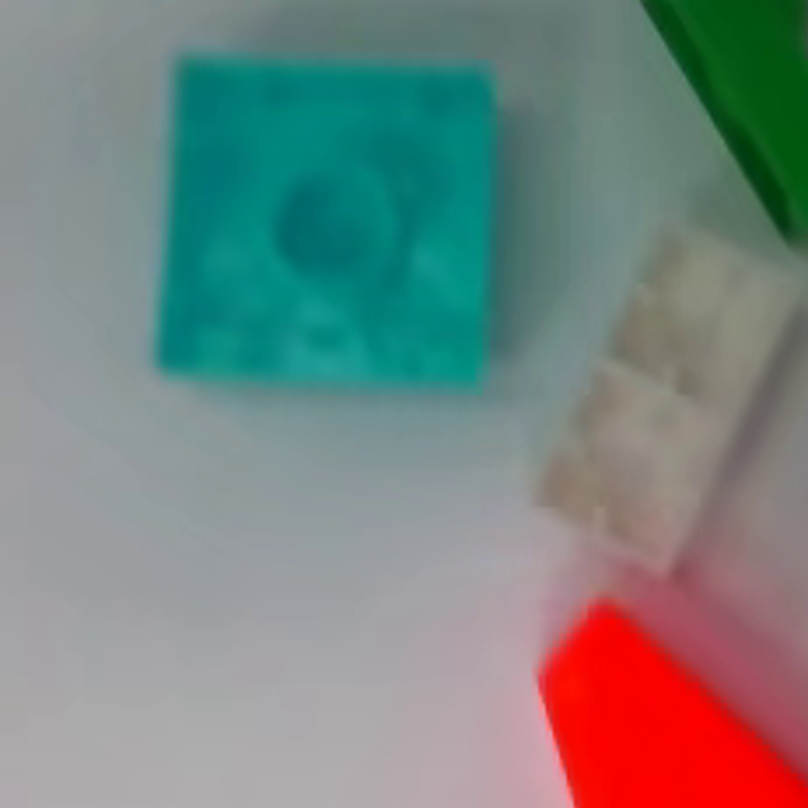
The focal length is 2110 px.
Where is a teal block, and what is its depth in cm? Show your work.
Location: (330, 183)
Edges: (173, 219), (491, 229)
Size in the image = √((491 − 173)² + (229 − 219)²) = 318 px
True size ≈ 3.1 cm
Depth = focal length × true size ÷ size in the image = 2110 × 3.1 ÷ 318 = 20.6 cm
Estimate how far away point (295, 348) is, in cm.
20.8
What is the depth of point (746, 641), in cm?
21.3
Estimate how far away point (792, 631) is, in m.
0.214
